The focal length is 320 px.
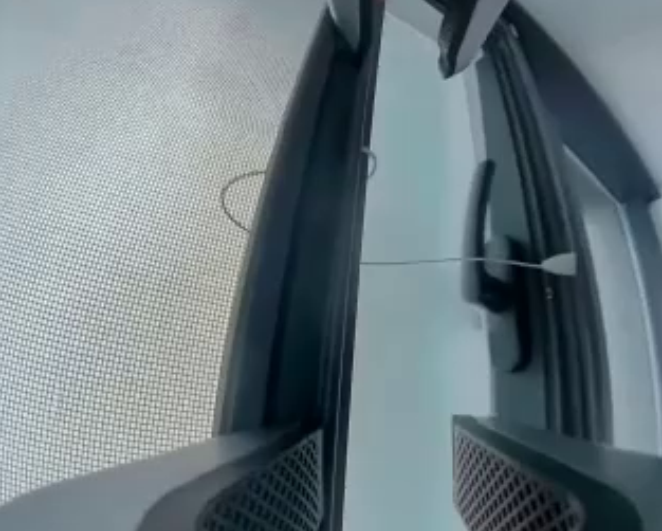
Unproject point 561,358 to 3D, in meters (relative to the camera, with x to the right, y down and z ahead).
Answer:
(0.170, 0.071, 0.195)

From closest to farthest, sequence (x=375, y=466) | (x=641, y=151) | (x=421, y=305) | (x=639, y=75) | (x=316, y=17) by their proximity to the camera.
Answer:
(x=375, y=466), (x=421, y=305), (x=316, y=17), (x=639, y=75), (x=641, y=151)

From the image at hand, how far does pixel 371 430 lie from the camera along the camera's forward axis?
0.186 metres

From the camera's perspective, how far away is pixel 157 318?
160mm

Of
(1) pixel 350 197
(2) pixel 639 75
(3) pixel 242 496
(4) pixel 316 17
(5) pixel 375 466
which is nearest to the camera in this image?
(3) pixel 242 496

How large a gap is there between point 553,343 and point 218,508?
240mm

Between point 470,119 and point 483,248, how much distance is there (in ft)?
0.700

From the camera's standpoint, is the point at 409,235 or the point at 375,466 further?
the point at 409,235

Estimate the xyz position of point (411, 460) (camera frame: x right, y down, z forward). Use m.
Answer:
(0.050, 0.132, 0.189)

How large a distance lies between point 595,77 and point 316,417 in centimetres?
71.0

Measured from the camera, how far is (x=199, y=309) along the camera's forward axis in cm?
17.1

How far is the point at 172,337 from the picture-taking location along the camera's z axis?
0.160 metres

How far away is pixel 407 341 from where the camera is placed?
219mm

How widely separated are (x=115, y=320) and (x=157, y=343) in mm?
25

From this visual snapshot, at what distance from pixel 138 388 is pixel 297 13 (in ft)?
1.152

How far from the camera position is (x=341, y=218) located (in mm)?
139

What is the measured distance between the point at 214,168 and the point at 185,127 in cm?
3.6

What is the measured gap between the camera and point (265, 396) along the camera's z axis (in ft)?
0.369

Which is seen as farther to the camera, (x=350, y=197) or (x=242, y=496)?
(x=350, y=197)

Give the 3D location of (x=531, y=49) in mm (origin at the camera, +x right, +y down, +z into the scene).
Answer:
(313, -360, 398)

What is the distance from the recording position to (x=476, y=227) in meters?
0.230

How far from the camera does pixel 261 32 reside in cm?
25.5

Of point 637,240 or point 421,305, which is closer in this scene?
point 421,305
